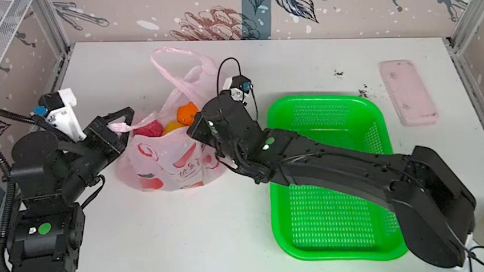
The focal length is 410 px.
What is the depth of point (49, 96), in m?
0.645
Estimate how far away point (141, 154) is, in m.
0.814
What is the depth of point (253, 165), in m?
0.649
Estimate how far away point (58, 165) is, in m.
0.548
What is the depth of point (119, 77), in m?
1.201
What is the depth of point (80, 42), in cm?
127.4
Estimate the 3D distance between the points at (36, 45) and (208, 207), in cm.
67.2
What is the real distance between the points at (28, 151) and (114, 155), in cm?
13.4
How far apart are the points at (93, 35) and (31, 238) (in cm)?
84.6
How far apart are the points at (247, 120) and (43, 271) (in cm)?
34.6
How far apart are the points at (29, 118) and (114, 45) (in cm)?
65.0
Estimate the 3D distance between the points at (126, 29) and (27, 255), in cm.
84.1
